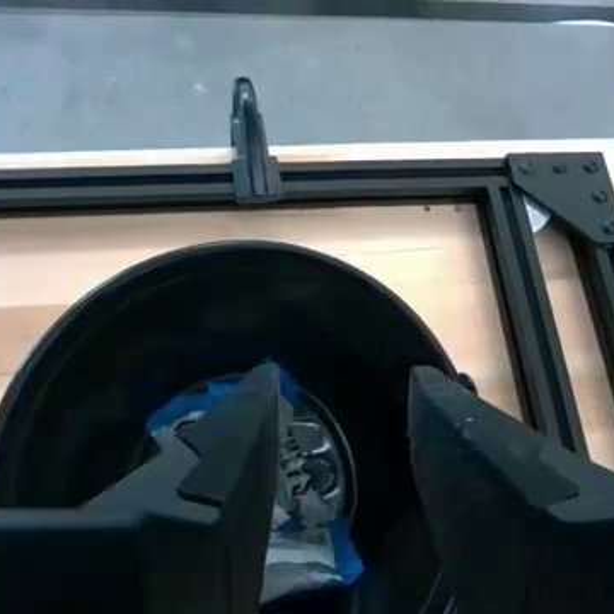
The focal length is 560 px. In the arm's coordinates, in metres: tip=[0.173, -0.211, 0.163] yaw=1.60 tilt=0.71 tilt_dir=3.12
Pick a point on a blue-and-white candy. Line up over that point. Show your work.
Blue-and-white candy: pixel (306, 461)
Going straight down, the gripper lands at: (312, 461)
Error right in the image ≈ -0.002 m
Error up in the image ≈ 0.000 m
Image right, in the arm's axes = (cos(yaw), sin(yaw)) = (cos(1.60), sin(1.60)) = (-0.029, 1.000)
Image up, in the arm's axes = (-sin(yaw), cos(yaw)) = (-1.000, -0.029)
Move = error right · image right + error up · image up = -0.002 · (-0.029, 1.000) + 0.000 · (-1.000, -0.029) = (0.000, -0.002) m
Target = tip + move = (0.173, -0.211) + (0.000, -0.002) = (0.173, -0.213) m
Length of the move = √(0.000² + (-0.002)²) = 0.002 m
Lined up already (within 0.02 m)? 0.002 < 0.02, so yes
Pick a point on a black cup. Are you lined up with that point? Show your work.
Black cup: pixel (104, 341)
Going straight down, the gripper lands at: (312, 461)
Error right in the image ≈ -0.075 m
Error up in the image ≈ 0.032 m
Image right, in the arm's axes = (cos(yaw), sin(yaw)) = (cos(1.60), sin(1.60)) = (-0.029, 1.000)
Image up, in the arm's axes = (-sin(yaw), cos(yaw)) = (-1.000, -0.029)
Move = error right · image right + error up · image up = -0.075 · (-0.029, 1.000) + 0.032 · (-1.000, -0.029) = (-0.030, -0.076) m
Target = tip + move = (0.173, -0.211) + (-0.030, -0.076) = (0.143, -0.287) m
Length of the move = √((-0.030)² + (-0.076)²) = 0.082 m
Lined up (within 0.02 m)? 0.082 ≥ 0.02, so no
